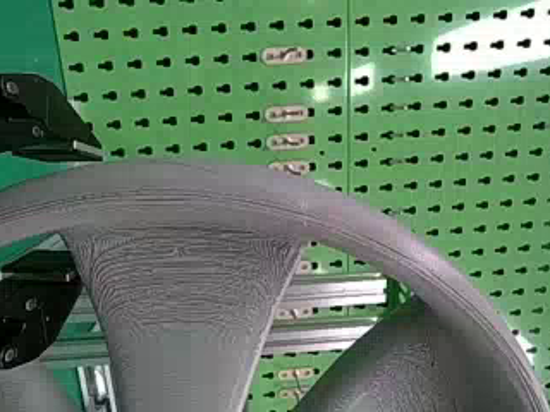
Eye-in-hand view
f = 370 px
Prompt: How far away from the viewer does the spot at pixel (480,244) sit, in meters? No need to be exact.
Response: 0.79 m

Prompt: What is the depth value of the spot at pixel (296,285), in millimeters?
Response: 344 mm

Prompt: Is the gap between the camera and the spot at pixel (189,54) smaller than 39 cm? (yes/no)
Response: no

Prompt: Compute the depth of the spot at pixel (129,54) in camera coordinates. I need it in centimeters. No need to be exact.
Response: 63 cm

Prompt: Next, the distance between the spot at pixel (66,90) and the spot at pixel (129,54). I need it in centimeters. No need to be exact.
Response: 13 cm

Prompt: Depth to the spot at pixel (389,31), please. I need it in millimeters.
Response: 671 mm

